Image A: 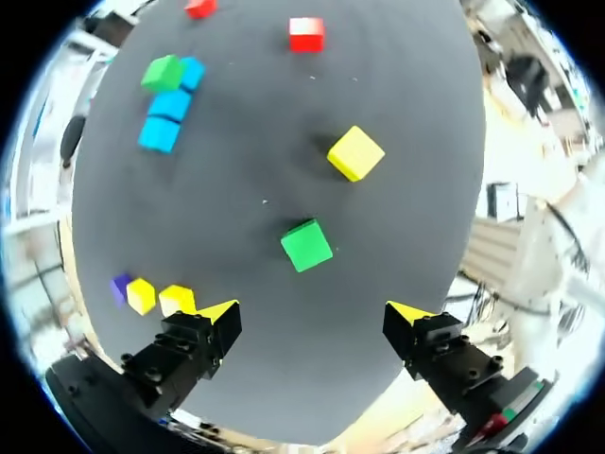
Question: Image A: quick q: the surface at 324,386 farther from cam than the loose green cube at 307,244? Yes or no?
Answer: Yes.

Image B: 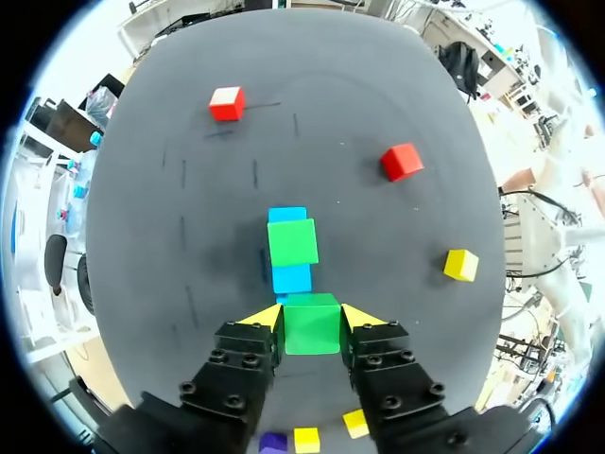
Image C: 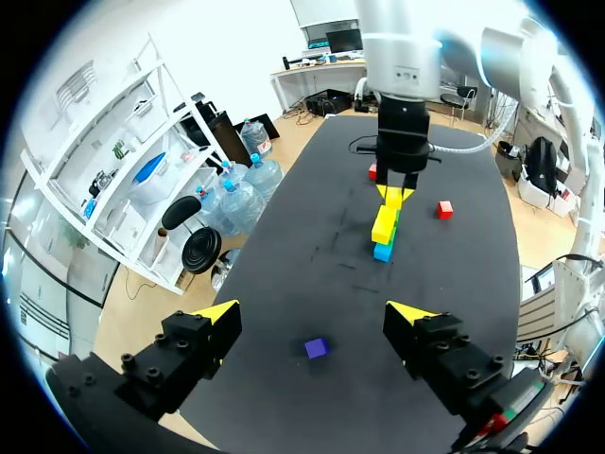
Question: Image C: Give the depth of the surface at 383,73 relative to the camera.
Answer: Roughly 156mm.

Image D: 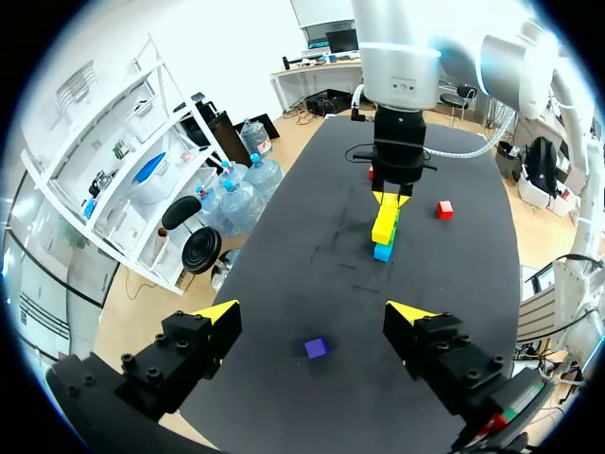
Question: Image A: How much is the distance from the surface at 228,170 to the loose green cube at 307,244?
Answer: Roughly 100mm.

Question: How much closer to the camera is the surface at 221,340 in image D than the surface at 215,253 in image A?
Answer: 102mm.

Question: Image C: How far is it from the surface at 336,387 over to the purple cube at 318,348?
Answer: Roughly 86mm.

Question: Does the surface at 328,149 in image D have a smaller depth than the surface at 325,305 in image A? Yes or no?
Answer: No.

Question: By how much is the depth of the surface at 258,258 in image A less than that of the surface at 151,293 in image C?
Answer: 1246mm.

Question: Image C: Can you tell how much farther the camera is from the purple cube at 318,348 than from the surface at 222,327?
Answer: Roughly 208mm.

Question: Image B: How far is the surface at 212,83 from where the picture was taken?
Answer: Roughly 195mm.

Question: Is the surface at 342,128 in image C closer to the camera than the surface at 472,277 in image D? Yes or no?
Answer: No.

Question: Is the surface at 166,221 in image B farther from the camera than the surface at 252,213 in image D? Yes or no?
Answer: No.

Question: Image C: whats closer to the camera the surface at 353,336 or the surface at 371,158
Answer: The surface at 353,336.

